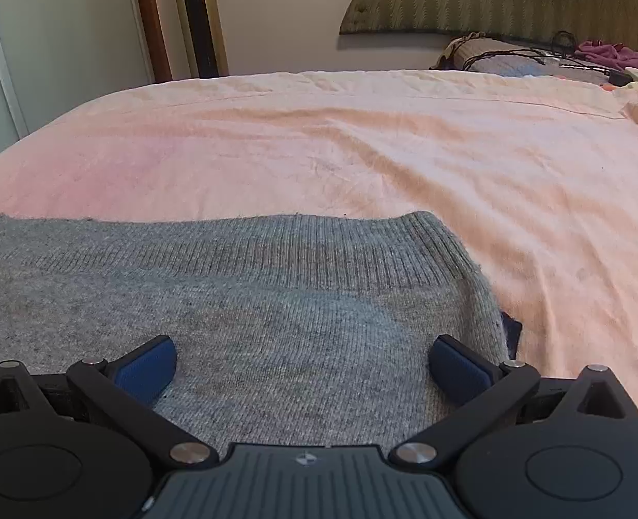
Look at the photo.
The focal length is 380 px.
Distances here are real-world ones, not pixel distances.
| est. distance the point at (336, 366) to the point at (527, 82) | 55 cm |
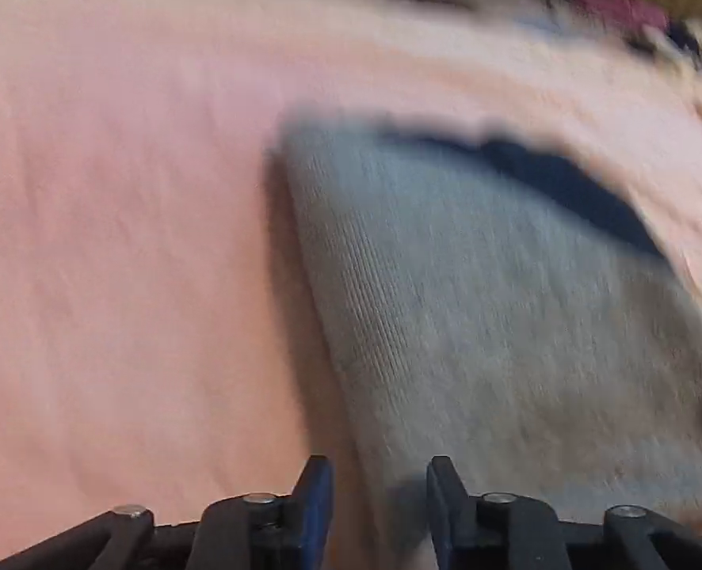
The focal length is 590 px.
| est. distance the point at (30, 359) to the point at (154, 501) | 8 cm |
